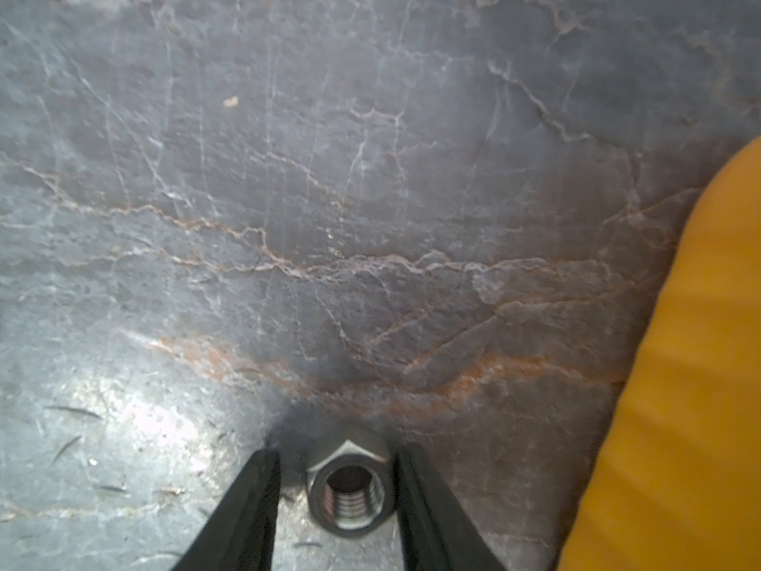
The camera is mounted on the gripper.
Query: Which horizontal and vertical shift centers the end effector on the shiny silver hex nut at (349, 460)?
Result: right 0.3 centimeters, then up 0.9 centimeters
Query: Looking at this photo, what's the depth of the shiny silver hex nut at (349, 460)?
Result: ~9.0 centimeters
